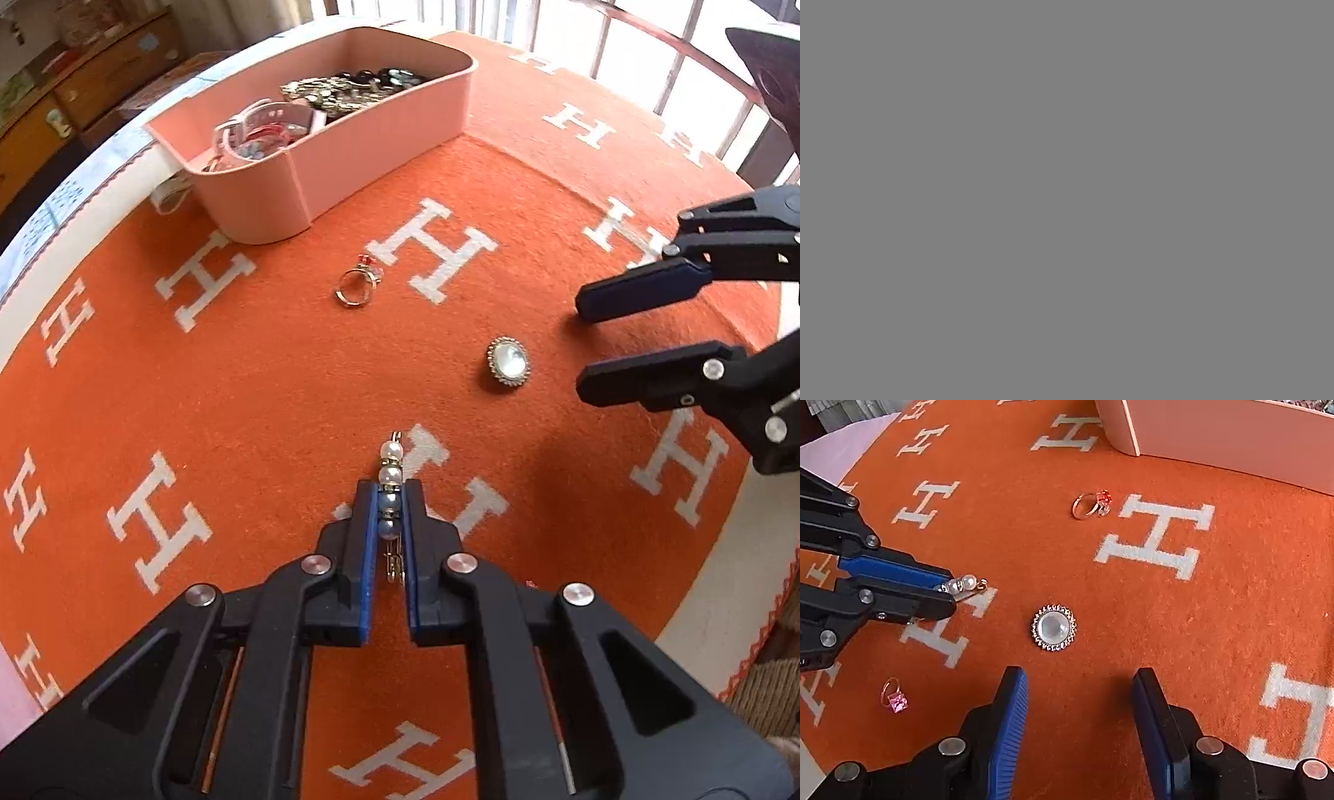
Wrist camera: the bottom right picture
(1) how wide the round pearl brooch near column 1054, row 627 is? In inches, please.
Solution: 0.8 inches
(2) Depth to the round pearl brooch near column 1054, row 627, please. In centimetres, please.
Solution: 15.0 centimetres
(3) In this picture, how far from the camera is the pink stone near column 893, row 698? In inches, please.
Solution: 6.0 inches
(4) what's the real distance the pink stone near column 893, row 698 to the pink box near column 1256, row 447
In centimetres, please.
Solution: 21.5 centimetres
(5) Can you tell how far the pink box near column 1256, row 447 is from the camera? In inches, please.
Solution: 5.9 inches
